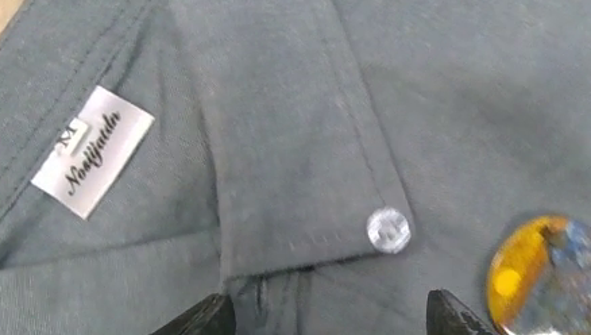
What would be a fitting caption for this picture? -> Close-up of a grey garment with a label and button
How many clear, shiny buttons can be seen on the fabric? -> One
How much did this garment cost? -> The photo doesn't show a price, so I can't tell what it cost.
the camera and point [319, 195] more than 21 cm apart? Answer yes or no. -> No.
